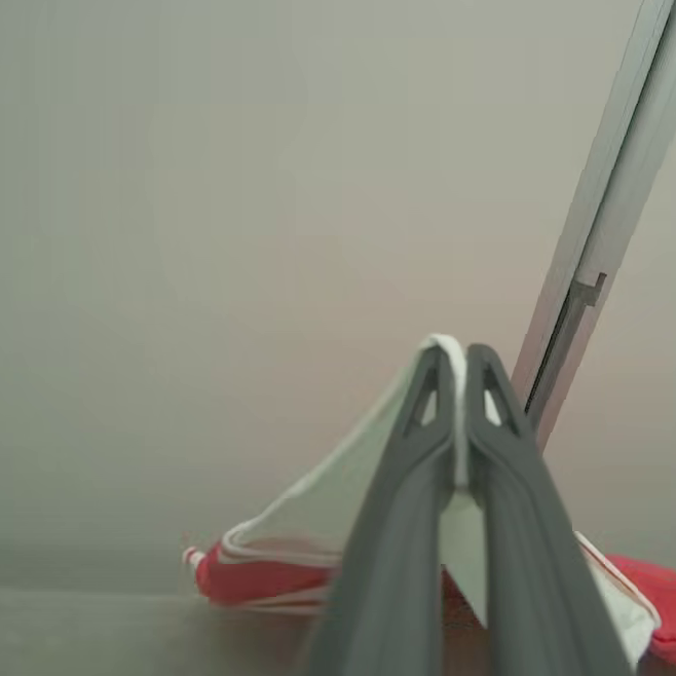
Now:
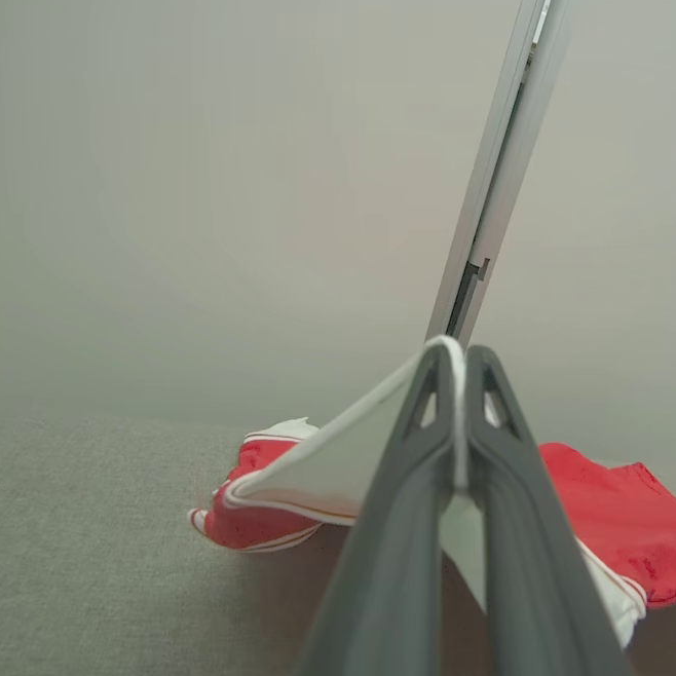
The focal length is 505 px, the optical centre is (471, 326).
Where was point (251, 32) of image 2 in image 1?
out of view
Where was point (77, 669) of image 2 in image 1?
out of view
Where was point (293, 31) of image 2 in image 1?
out of view
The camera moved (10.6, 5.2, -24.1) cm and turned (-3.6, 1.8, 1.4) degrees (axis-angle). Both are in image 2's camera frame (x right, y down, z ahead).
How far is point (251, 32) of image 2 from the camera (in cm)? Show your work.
In image 1: out of view, so can't triangulate
Estimated depth ≈ 55.3 cm
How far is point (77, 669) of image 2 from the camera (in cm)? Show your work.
In image 1: out of view, so can't triangulate
Estimated depth ≈ 22.1 cm
